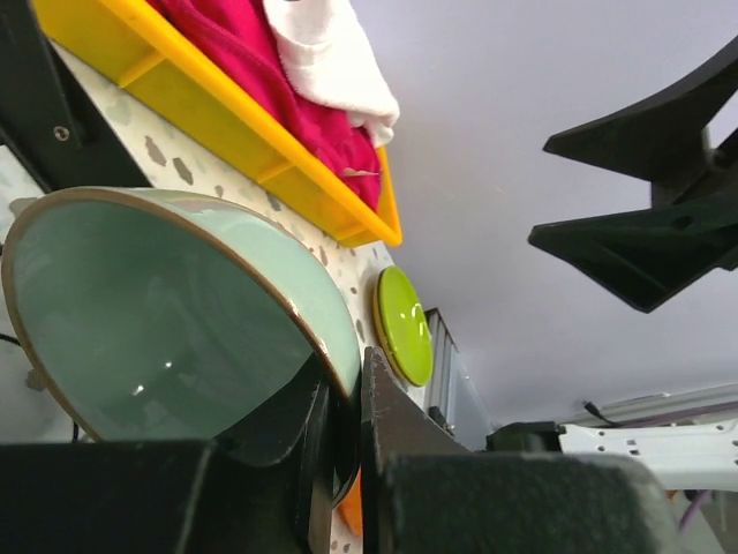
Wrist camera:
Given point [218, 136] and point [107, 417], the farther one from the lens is point [218, 136].
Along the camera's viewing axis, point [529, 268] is 69.0 centimeters out.
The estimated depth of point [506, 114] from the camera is 58.7 centimeters.
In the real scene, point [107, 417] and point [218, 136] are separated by 22.5 centimeters, point to point.
